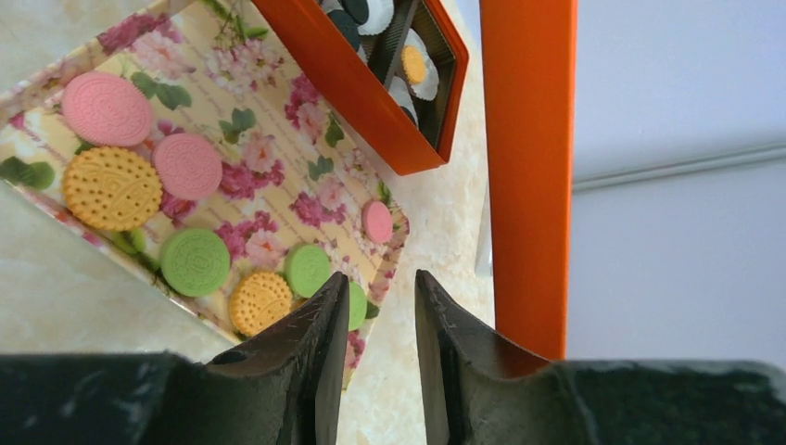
1. To tow the green cookie @ (195, 252) toward the nearer side edge of the picture, do you pull it left?
yes
2. To slide the floral tray @ (197, 51) toward the centre of the photo, which side of it should you push on, right or left?
left
3. In image coordinates where y increases downward, which object has the bigger y value: the orange cookie @ (110, 178) or the green cookie @ (195, 252)?
the green cookie
4. Would a sideways shift to the camera's right take the gripper away from or toward the pink cookie @ (107, 111)?
away from
5. For someone standing behind the camera and looking the same way, is the pink cookie @ (107, 111) to their right or left?
left
